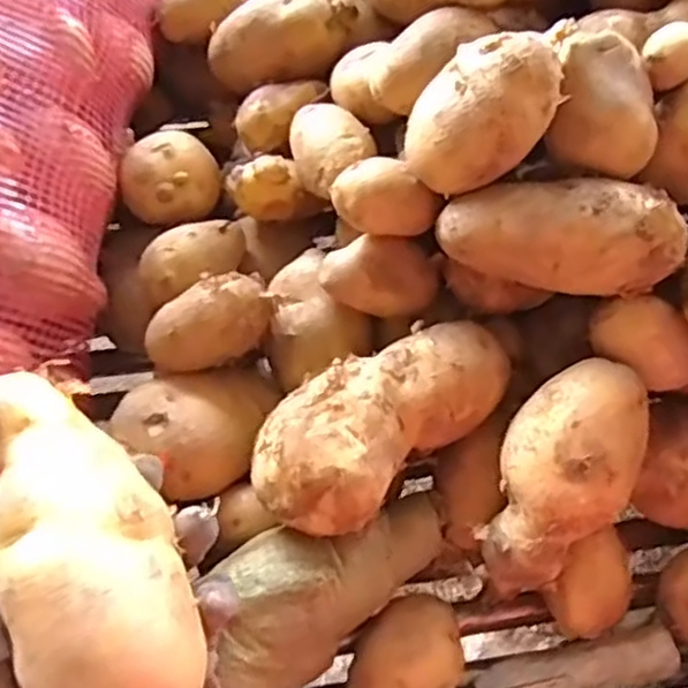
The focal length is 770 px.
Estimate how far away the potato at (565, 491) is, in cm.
40.0
